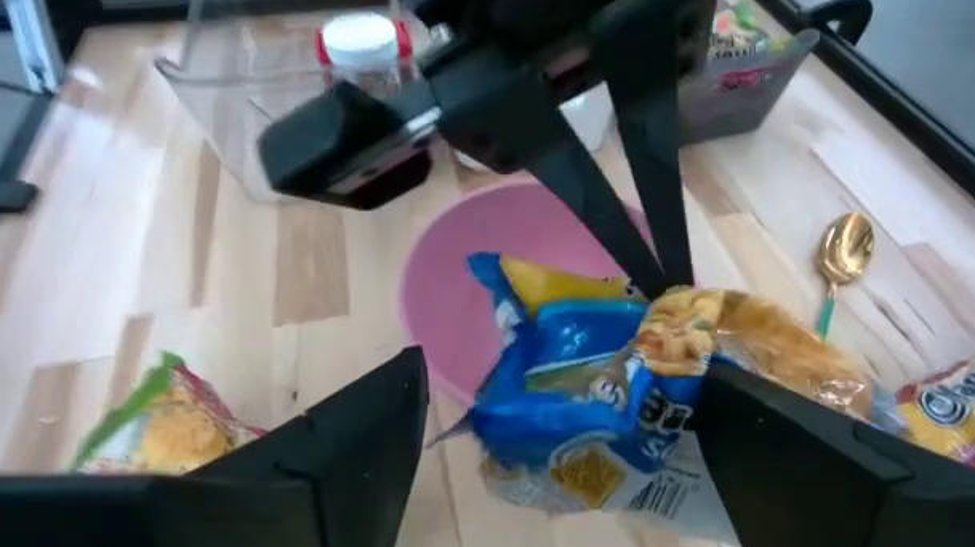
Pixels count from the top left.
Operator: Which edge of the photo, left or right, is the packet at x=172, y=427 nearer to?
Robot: left
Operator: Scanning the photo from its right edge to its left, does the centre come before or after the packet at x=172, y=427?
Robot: before
